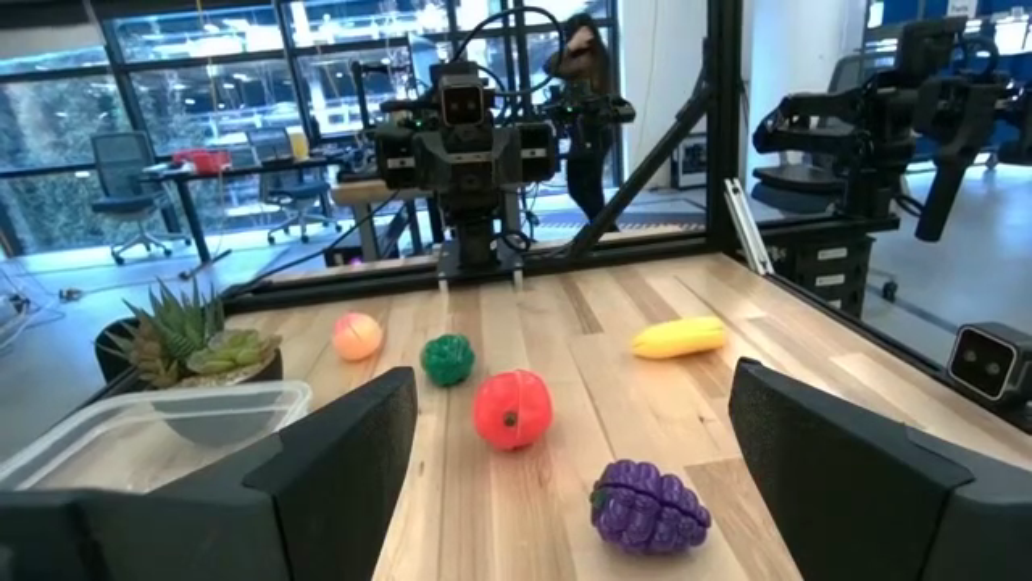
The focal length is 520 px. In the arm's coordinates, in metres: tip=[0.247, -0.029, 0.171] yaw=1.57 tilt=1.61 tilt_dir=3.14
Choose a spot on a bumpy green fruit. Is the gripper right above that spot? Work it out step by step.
Bumpy green fruit: at (449, 357)
Where the gripper would land: below the picture
Gap right in the picture ~ -0.090 m
Gap up in the picture ~ 0.340 m
Picture right, in the arm's axes = (cos(yaw), sin(yaw)) = (cos(1.57), sin(1.57)) = (0.001, 1.000)
Picture up, in the arm's axes = (-sin(yaw), cos(yaw)) = (-1.000, 0.001)
Move = gap right * picture right + gap up * picture up = -0.090 * (0.001, 1.000) + 0.340 * (-1.000, 0.001) = (-0.340, -0.090) m
Goal = tip + move = (0.247, -0.029) + (-0.340, -0.090) = (-0.093, -0.119) m
Distance to move = sqrt((-0.340)**2 + (-0.090)**2) = 0.352 m
Lined up (within 0.02 m)? 0.352 >= 0.02, so no
